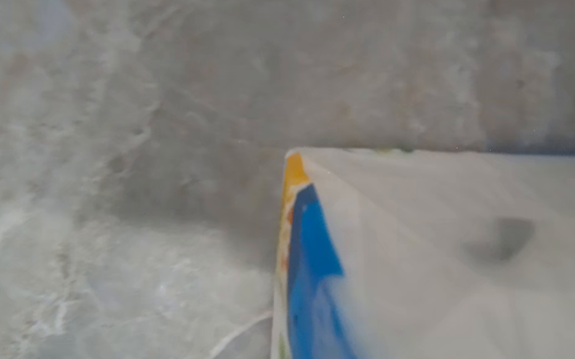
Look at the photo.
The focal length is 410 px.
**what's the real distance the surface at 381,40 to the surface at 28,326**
It's about 4.9 inches.

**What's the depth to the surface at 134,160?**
Roughly 3.9 inches from the viewpoint.

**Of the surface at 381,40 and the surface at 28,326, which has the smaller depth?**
It's the surface at 381,40.

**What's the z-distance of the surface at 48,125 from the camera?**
It's about 3.7 inches away.

